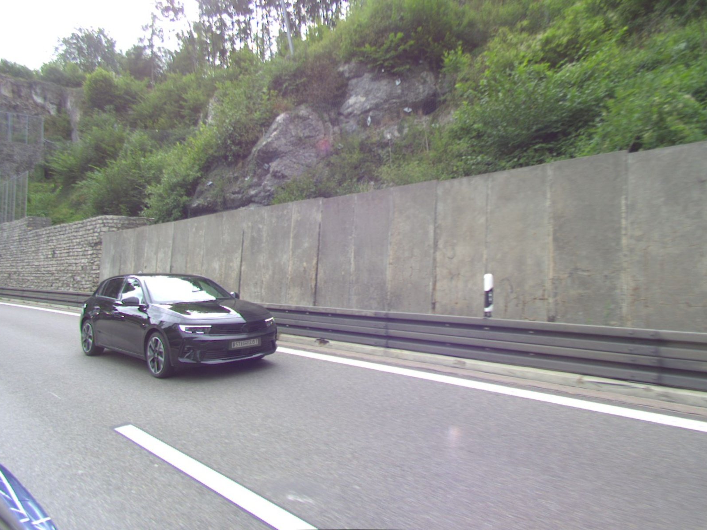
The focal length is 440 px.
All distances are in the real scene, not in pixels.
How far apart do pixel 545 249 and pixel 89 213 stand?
35.6 metres

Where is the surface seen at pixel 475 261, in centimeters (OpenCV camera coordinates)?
(204, -5, 736)

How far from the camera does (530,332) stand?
20.3ft

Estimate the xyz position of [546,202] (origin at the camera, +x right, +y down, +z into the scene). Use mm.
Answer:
(2924, -923, 6653)

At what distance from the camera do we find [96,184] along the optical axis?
115 ft

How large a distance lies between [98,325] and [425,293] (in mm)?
5624

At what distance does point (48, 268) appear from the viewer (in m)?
22.9

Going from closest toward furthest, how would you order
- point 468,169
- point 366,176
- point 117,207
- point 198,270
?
point 468,169 → point 198,270 → point 366,176 → point 117,207

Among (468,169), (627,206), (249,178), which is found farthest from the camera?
(249,178)

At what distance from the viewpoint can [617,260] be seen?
597cm

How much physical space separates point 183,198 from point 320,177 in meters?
6.50

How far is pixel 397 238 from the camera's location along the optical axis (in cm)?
848

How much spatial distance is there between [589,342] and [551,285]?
1.13 metres

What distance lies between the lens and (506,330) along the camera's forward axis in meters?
6.38

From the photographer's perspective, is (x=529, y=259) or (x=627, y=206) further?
(x=529, y=259)

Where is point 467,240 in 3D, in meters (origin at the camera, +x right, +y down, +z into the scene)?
(1.94, -0.40, 7.46)

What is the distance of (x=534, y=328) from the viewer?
6.10 meters

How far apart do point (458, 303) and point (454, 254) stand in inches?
32.8

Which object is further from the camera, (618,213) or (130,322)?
(130,322)

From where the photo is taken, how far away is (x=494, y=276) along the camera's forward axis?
277 inches

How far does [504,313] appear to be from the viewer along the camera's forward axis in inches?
269

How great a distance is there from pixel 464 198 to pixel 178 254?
33.1 ft
